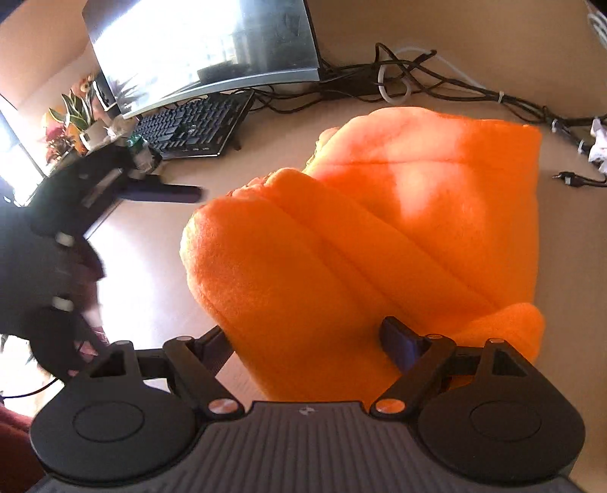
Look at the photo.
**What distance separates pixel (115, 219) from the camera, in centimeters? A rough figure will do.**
I'd say 38 cm.

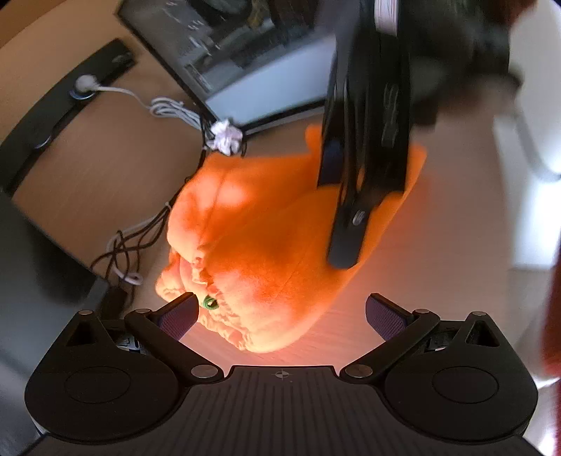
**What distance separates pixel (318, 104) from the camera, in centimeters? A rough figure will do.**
I'd say 41 cm.

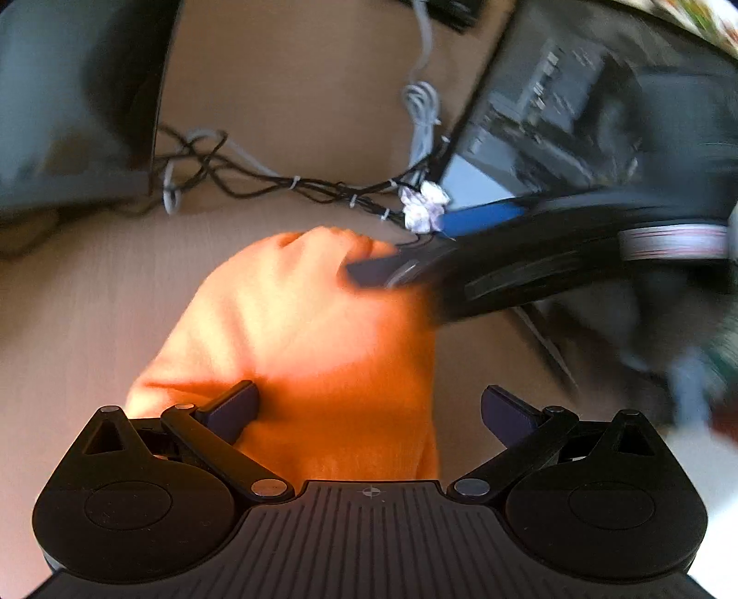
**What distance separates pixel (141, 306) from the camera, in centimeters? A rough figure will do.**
I'd say 23 cm.

